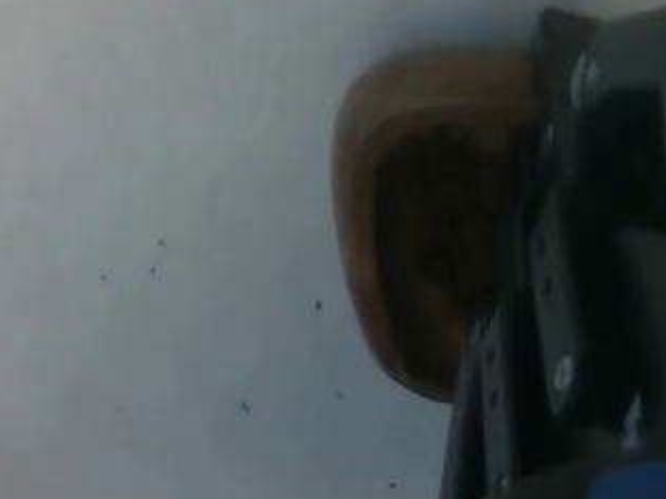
[INFO] pixel [335, 405] distance from lens: 38.0cm.
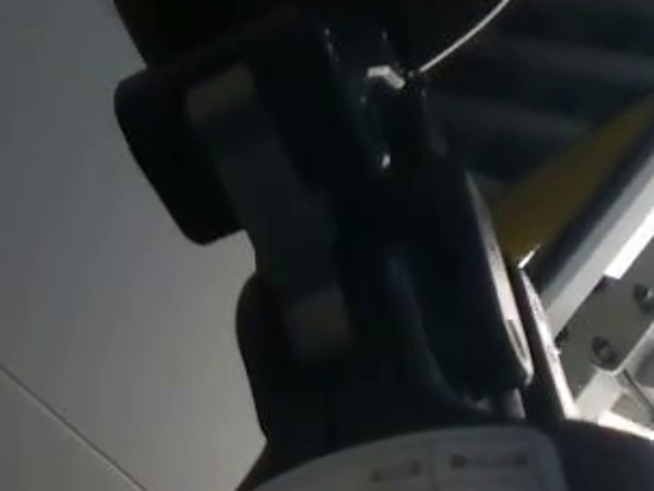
[INFO] pixel [54, 35] distance from lens: 138.8cm.
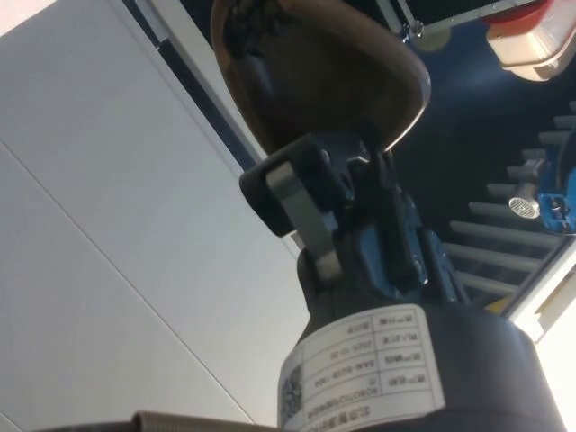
[INFO] pixel [139, 238] distance from lens: 133.1cm.
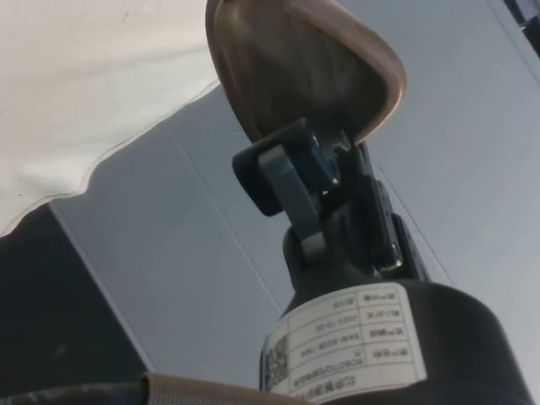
[INFO] pixel [204, 313] distance from lens: 124.5cm.
